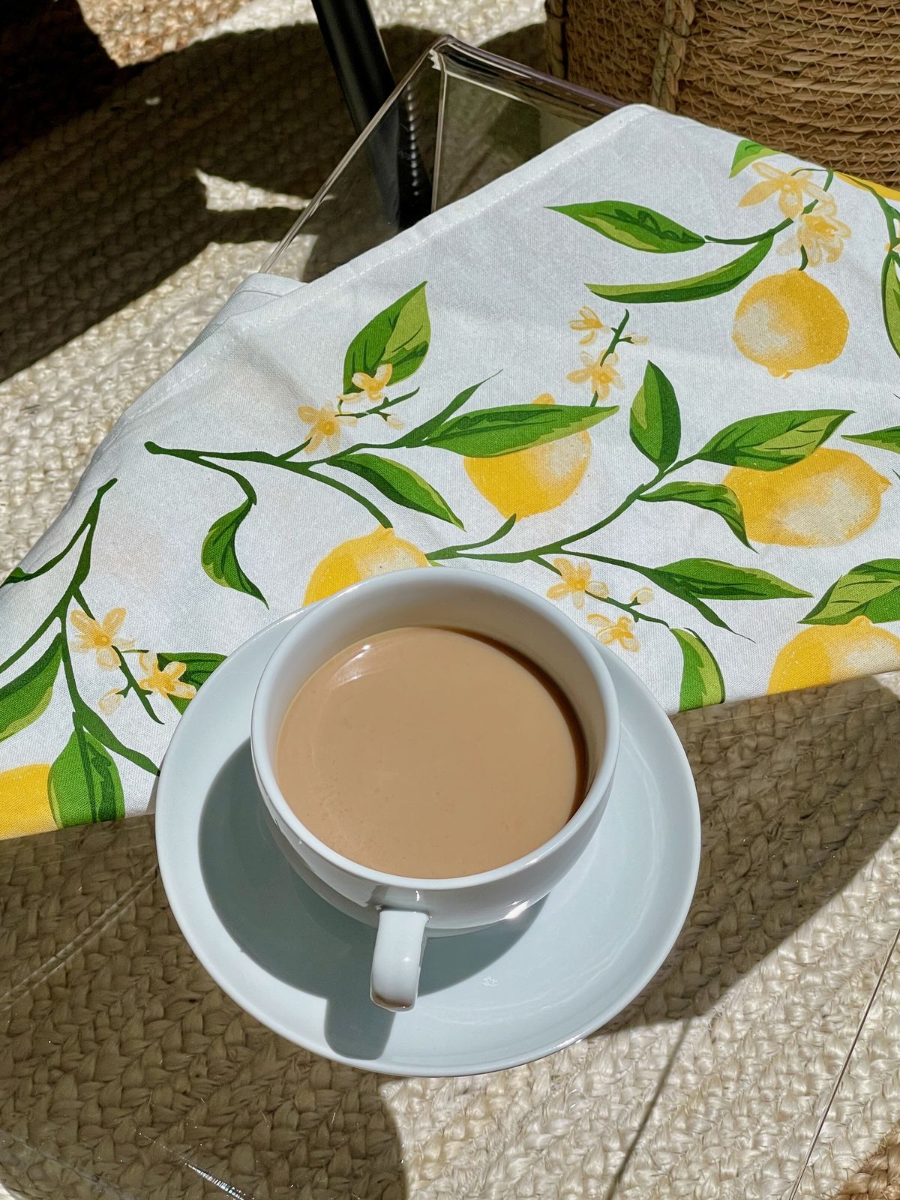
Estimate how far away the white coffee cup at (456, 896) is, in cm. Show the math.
Edges: (344, 589), (526, 908)
Actual span ≈ 11.6 cm
Span in pixels = √((526 - 344)² + (908 - 589)²) = 367 px
Focal length ≈ 1110 px
Distance = focal length · actual span / span in pixels = 1110 · 11.6 / 367 = 35.1 cm
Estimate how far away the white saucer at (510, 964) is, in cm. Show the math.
Edges: (155, 838), (702, 838)
Actual span ≈ 19.2 cm
Span in pixels = 702 - 155 = 547 px
Distance = focal length · actual span / span in pixels = 1110 · 19.2 / 547 = 39.0 cm
